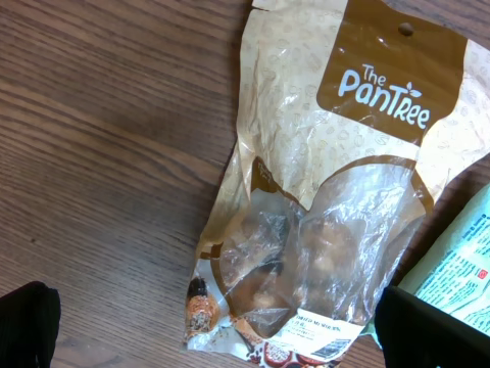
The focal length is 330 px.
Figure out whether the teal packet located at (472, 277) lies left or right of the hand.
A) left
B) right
B
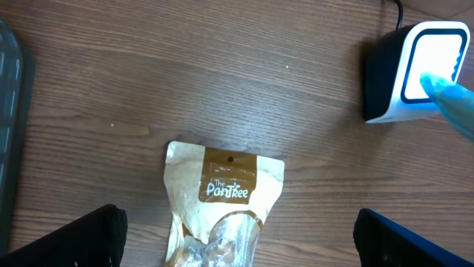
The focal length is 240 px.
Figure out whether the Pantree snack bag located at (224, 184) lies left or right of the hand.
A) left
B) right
A
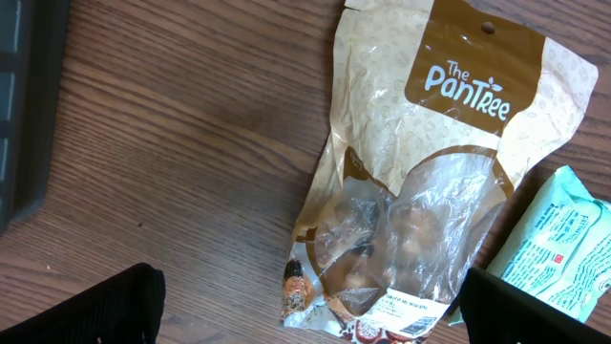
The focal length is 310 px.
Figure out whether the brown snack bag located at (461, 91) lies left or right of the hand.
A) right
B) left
A
